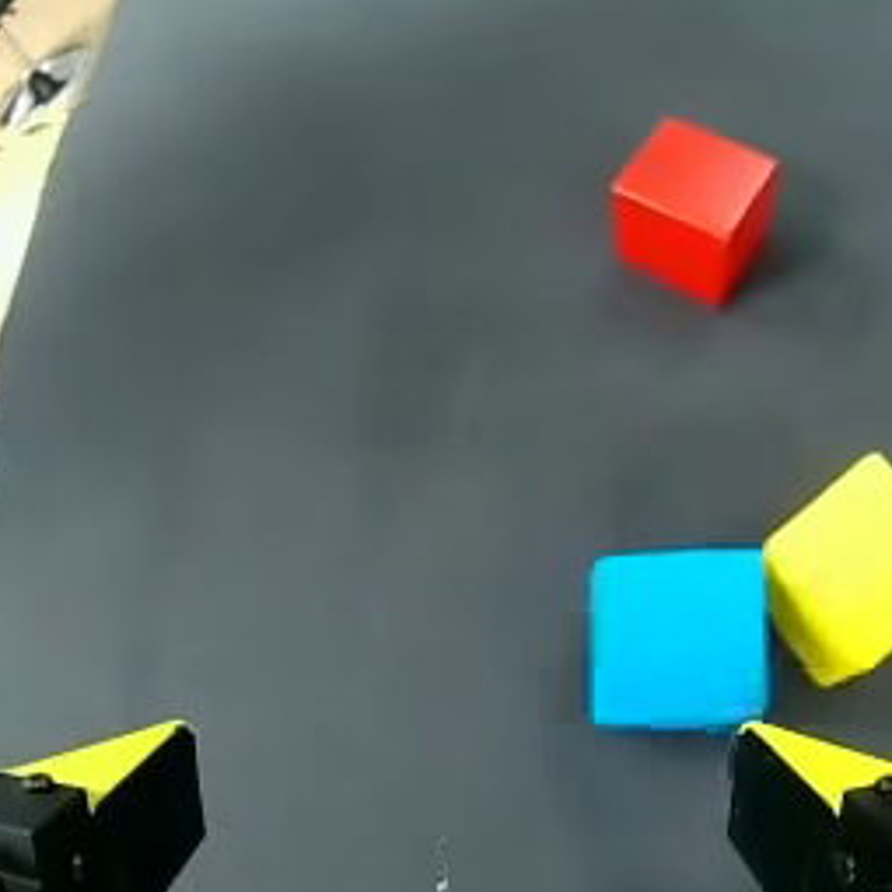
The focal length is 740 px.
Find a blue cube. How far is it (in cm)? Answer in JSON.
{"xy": [683, 659], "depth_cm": 11.8}
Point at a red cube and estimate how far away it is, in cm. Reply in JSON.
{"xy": [690, 204], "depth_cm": 15.3}
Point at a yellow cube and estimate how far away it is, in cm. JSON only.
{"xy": [862, 568], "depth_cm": 11.7}
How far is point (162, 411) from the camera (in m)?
0.195
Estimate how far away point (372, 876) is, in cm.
14.2
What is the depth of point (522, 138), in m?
0.206
